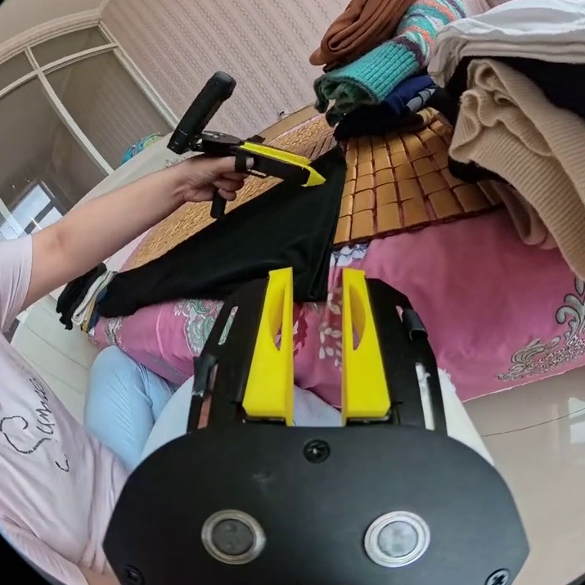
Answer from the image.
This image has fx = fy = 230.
Tell me the distance from the camera to the point at (515, 259). Use centimeters. A rough figure will do. Leave out the unit.
=> 11
Tell me the distance from the camera to the point at (140, 160). Use centimeters. A rough figure will do. Leave out the unit.
=> 144
Tell me the distance from the camera to the point at (385, 201). Use centimeters. A rough figure will do. Leave out the unit.
=> 21
Tell me the distance from the camera to the point at (152, 123). Use centimeters. A rough figure will do. Leave out the unit.
=> 169
Tell me the distance from the camera to the point at (508, 143). Use centimeters. A rough figure will do. Leave out the unit.
=> 8
Tell me the distance from the camera to the point at (441, 353). Use centimeters. A rough figure will do. Leave out the unit.
=> 14
